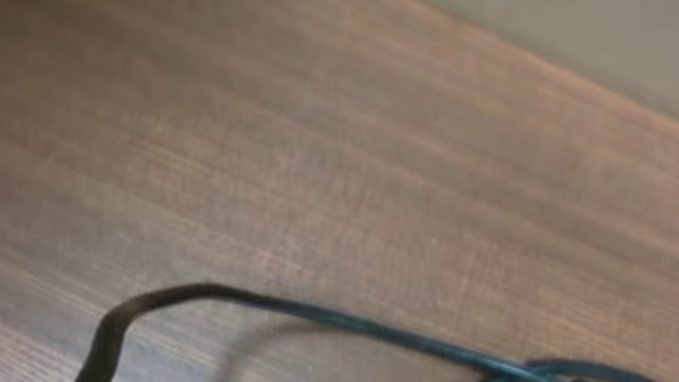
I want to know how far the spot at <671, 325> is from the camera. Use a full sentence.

The distance between the lens and the spot at <671, 325> is 290 millimetres.

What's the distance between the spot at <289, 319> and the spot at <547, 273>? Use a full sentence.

The Euclidean distance from the spot at <289, 319> to the spot at <547, 273> measures 122 millimetres.

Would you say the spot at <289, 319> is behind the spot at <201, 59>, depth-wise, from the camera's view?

no

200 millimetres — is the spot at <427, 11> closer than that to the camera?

no

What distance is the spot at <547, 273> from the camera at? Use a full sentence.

From where the picture was taken, the spot at <547, 273> is about 296 millimetres away.

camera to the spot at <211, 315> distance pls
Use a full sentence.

In camera coordinates, the spot at <211, 315> has a depth of 260 millimetres.

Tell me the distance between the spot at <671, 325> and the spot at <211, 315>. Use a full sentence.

The real-world distance between the spot at <671, 325> and the spot at <211, 315> is approximately 208 millimetres.

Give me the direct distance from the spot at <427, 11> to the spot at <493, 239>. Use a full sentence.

The spot at <427, 11> and the spot at <493, 239> sit about 159 millimetres from each other.

